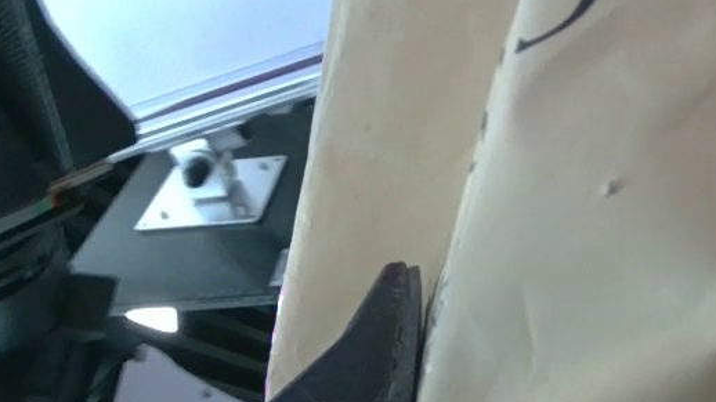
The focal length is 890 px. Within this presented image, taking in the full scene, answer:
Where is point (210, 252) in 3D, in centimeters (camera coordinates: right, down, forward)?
(-12.3, 4.3, 77.6)

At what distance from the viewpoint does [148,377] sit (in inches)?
16.10

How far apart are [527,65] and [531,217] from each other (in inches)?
0.68

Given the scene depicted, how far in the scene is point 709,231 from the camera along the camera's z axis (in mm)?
71

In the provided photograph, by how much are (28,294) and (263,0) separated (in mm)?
405

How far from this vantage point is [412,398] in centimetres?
9.1

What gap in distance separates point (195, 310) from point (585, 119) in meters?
0.676

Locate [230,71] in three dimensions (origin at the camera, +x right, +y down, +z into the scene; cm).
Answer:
(-10.5, -11.0, 76.0)

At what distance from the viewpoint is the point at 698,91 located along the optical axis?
0.078 meters

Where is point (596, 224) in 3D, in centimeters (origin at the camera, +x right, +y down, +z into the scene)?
(2.2, 0.2, 7.9)

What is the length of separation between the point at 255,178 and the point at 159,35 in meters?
0.167

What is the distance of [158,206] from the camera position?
0.838m

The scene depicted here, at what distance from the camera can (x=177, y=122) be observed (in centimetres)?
77.6

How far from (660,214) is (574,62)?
2.1cm

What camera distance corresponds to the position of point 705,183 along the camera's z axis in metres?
0.073

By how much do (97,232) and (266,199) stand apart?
0.523 feet

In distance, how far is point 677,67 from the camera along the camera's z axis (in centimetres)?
8.1

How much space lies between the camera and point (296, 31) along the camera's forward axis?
724mm
